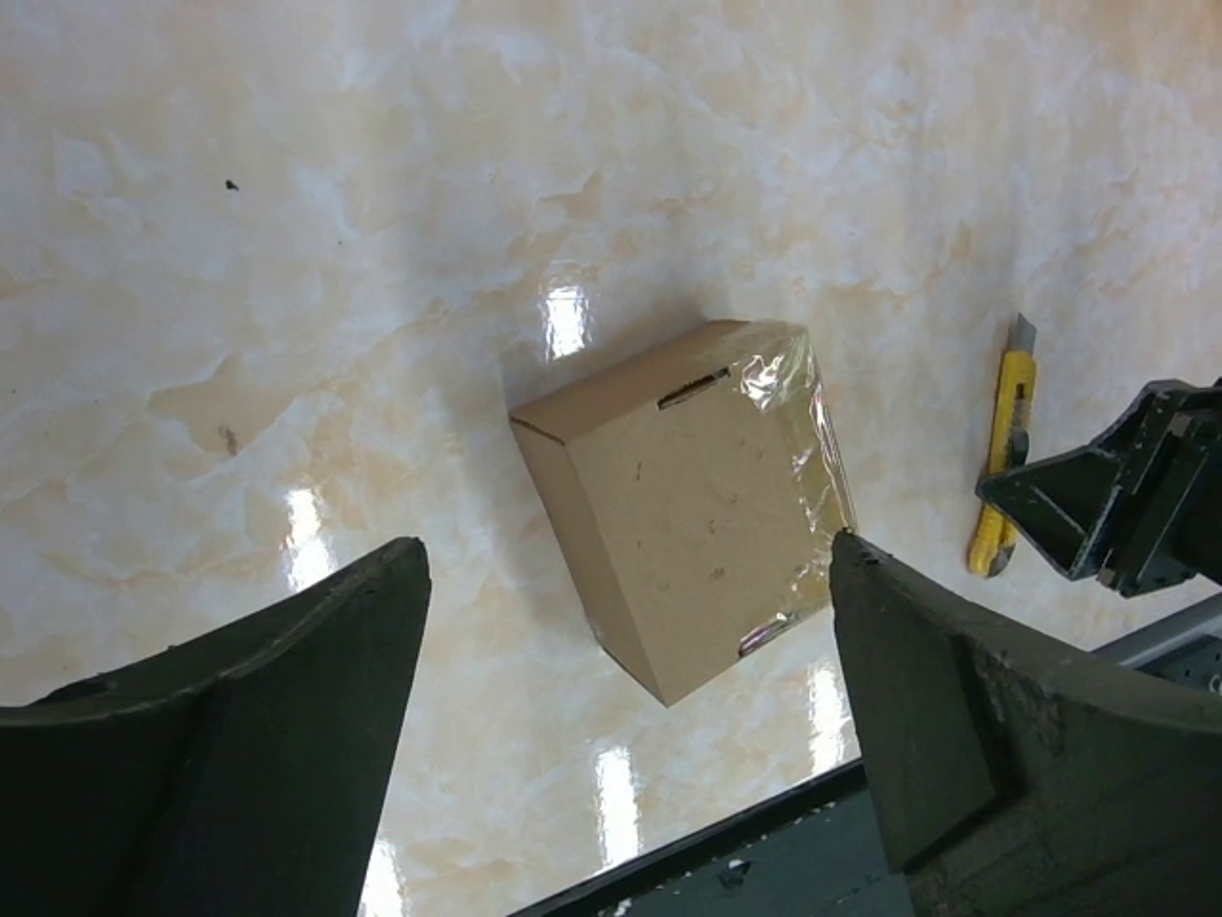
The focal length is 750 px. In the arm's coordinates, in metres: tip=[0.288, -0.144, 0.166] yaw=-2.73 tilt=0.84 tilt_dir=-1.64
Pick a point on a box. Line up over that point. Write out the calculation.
Box: at (684, 467)
Spot straight below the gripper: (445, 459)
Offset right in the picture ≈ 0.069 m
Offset up in the picture ≈ 0.000 m
Picture right, in the arm's axes = (cos(yaw), sin(yaw)) = (cos(-2.73), sin(-2.73)) = (-0.916, -0.400)
Picture up, in the arm's axes = (-sin(yaw), cos(yaw)) = (0.400, -0.916)
Move = offset right × picture right + offset up × picture up = 0.069 × (-0.916, -0.400) + 0.000 × (0.400, -0.916) = (-0.063, -0.028) m
Goal = tip + move = (0.288, -0.144) + (-0.063, -0.028) = (0.225, -0.172) m
Length of the move = √((-0.063)² + (-0.028)²) = 0.069 m
Lined up before the move (within 0.02 m)? 0.069 ≥ 0.02, so no
